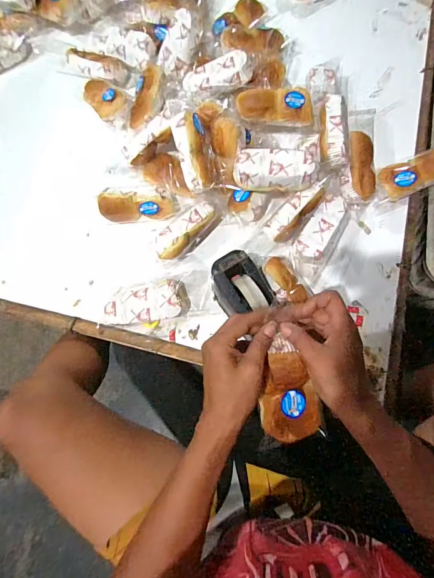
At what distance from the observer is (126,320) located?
0.65 meters

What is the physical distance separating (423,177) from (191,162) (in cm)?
43.7

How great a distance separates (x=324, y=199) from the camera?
2.146 feet

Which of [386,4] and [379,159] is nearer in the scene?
[379,159]

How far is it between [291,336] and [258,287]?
158mm

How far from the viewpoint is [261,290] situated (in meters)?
0.56

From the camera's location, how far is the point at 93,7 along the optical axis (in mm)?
858

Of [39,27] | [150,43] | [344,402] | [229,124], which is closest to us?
[344,402]

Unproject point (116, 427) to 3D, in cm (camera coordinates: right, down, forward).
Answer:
(-14.7, 20.2, 54.2)

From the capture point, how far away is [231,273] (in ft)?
1.90

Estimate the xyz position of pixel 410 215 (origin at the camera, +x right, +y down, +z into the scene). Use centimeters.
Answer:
(38.3, -14.5, 68.1)

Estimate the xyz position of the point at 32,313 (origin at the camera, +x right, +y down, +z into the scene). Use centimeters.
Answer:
(-35.5, 4.7, 70.9)

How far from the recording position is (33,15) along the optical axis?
2.760 ft

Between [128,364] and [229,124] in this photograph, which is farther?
[128,364]

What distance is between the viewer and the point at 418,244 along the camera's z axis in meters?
0.72

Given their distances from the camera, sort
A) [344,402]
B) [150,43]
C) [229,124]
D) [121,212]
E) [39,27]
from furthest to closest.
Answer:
[39,27] > [150,43] > [121,212] > [229,124] > [344,402]

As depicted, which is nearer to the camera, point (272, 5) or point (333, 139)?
point (333, 139)

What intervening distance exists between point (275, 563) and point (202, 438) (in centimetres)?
12.4

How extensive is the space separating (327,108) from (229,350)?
0.51 m

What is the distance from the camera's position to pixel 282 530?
15.87 inches

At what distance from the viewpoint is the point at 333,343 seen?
384 mm

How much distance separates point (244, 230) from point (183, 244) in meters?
0.12
